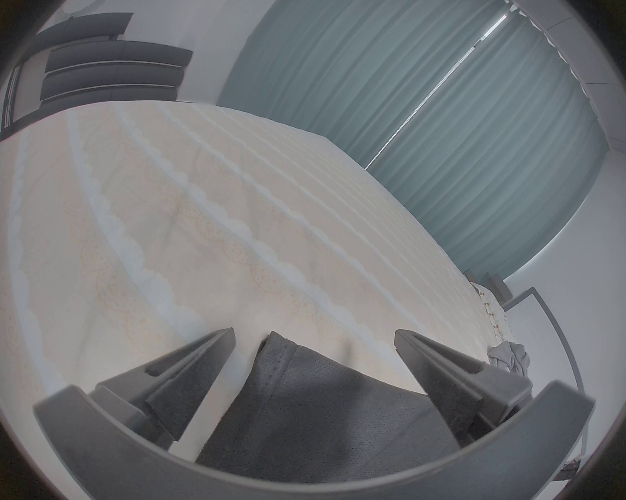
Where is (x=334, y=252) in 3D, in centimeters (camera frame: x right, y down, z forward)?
(2.4, 0.3, 19.3)

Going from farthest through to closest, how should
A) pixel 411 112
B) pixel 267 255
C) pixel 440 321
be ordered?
1. pixel 411 112
2. pixel 440 321
3. pixel 267 255

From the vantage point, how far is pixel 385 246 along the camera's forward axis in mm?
309

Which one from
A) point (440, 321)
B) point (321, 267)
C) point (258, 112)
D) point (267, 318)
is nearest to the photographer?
point (267, 318)

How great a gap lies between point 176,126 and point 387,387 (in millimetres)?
386

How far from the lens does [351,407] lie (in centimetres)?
8.4

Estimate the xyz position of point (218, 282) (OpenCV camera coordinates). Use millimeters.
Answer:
(-58, 20, 99)

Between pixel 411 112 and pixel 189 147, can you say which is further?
pixel 411 112

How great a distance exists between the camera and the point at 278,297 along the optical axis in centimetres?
11.7

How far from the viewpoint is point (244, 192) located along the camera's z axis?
0.556ft

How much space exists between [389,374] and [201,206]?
0.21m

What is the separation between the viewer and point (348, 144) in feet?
3.93

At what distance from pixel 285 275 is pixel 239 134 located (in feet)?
0.94

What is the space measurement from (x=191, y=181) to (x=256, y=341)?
0.15 m

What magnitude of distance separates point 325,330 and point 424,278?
0.33 m

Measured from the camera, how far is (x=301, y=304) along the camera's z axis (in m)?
0.12

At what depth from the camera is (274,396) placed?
0.231 feet

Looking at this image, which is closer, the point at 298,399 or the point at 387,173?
the point at 298,399

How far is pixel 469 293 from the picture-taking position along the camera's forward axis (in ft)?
2.31

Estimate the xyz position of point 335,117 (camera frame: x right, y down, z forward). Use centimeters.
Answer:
(17.1, -100.8, 112.6)

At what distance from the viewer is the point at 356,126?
1.11 metres

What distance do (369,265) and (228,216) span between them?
6.87 inches

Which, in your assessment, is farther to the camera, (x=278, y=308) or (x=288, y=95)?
(x=288, y=95)
